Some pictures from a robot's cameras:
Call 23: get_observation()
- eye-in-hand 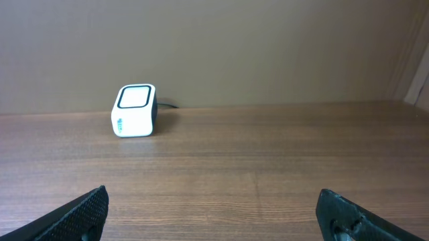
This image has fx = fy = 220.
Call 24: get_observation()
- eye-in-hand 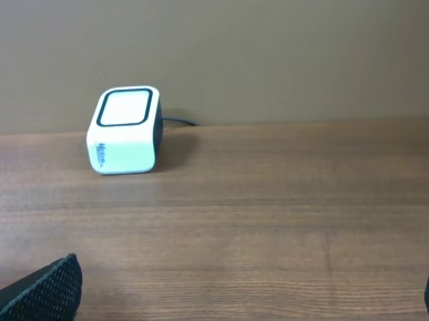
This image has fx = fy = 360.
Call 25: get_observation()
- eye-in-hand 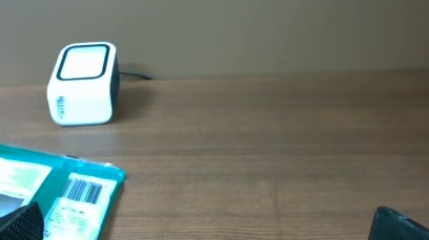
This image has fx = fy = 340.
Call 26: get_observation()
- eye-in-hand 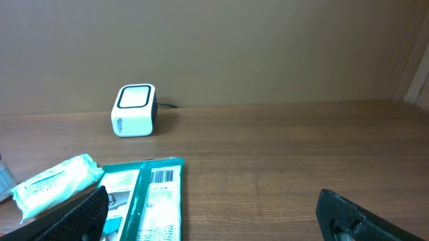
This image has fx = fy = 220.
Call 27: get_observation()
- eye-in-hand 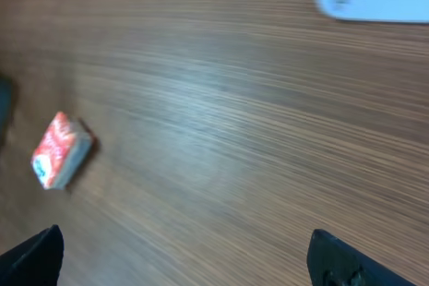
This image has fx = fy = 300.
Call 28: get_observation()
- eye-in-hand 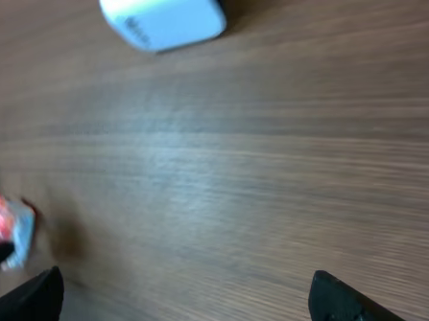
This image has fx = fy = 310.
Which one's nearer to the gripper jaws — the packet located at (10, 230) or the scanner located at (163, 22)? Closest is the scanner.
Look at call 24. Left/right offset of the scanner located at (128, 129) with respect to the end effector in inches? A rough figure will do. Close to 7 inches left.
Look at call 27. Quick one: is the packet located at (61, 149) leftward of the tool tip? Yes.
